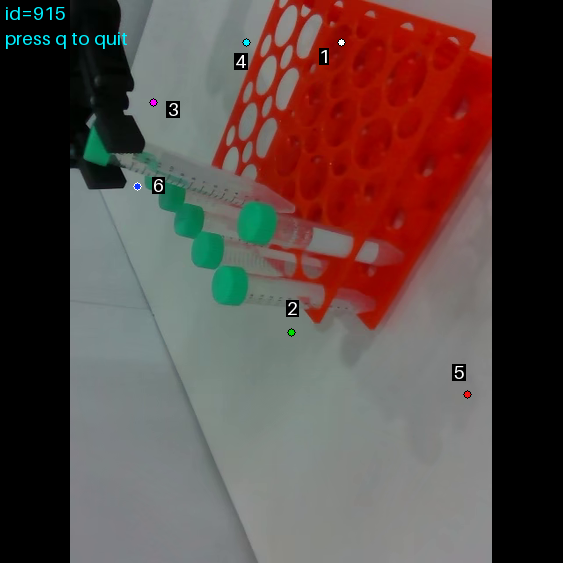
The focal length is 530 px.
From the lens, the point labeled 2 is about 0.418 m away.
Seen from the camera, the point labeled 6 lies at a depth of 0.748 m.
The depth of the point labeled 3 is 0.743 m.
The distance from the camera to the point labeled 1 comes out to 0.350 m.
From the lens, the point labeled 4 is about 0.545 m away.
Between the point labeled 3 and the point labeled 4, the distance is 0.244 m.
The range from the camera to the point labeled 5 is 0.286 m.
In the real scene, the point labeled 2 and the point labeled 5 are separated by 0.162 m, point to point.
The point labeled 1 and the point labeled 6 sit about 0.466 m from each other.
